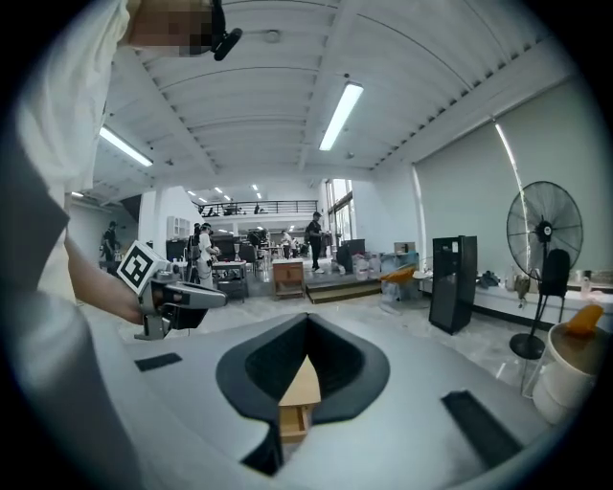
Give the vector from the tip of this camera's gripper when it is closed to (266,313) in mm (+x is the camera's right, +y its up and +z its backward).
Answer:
(-650, -1275, -2151)

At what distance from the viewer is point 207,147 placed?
222.6 centimetres

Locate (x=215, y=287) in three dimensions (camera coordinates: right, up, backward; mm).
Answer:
(-2090, -1199, -2953)

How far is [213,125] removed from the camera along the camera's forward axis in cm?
173.7

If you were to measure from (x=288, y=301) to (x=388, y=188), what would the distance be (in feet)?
11.840

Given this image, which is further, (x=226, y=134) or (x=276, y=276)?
(x=276, y=276)

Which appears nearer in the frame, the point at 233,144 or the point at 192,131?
the point at 192,131

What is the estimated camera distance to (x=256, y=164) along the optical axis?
10.490 feet

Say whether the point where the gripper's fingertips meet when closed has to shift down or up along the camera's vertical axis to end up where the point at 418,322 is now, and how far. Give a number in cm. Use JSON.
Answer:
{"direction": "down", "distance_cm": 111.7}

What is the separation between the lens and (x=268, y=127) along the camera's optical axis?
204.4cm

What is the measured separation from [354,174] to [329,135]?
2063 millimetres

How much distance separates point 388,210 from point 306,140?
259.7 centimetres

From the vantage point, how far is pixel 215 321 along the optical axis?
6.158 ft

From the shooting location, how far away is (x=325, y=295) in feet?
9.147

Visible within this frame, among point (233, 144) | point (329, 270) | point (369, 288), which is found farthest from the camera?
point (329, 270)

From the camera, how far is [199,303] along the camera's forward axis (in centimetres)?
18.9

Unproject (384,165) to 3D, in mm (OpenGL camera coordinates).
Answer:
(2051, 1846, -3172)

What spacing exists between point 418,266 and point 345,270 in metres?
1.900

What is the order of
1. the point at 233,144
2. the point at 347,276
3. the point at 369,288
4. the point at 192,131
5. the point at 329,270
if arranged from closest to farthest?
the point at 192,131, the point at 233,144, the point at 369,288, the point at 347,276, the point at 329,270

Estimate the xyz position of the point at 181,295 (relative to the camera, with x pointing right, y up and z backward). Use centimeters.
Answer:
(-19.5, -9.3, -17.6)

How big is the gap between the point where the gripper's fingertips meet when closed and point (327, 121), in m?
2.717

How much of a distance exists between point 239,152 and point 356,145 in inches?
98.10

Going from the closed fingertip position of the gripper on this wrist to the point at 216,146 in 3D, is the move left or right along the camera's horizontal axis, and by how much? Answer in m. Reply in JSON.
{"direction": "left", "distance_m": 1.711}

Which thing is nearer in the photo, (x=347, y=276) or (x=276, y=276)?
(x=276, y=276)

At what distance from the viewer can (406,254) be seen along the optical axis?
235.4cm

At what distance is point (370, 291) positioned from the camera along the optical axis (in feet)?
9.226

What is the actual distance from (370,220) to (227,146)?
4211 millimetres
